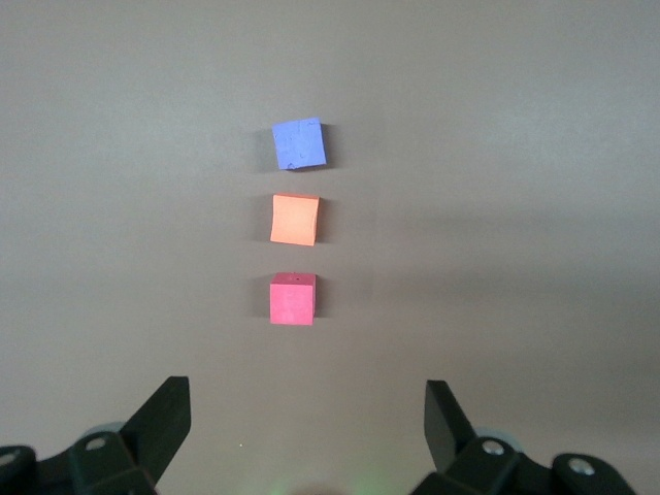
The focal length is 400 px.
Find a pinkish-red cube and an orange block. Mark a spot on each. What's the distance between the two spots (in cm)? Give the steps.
Pinkish-red cube: pixel (292, 299), depth ≈ 55.8 cm
Orange block: pixel (294, 219), depth ≈ 53.8 cm
Difference in the image plane ≈ 11.1 cm
Depth difference = 55.8 − 53.8 = 2.0 cm
Straight-line distance = √(difference in the image plane² + depth difference²) = √(11.1² + 2.0²) = 11.3 cm
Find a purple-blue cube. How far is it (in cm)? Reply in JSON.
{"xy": [299, 143], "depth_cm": 51.5}
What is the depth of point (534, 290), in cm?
60.9
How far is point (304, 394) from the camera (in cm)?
64.9
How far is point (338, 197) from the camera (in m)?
0.585
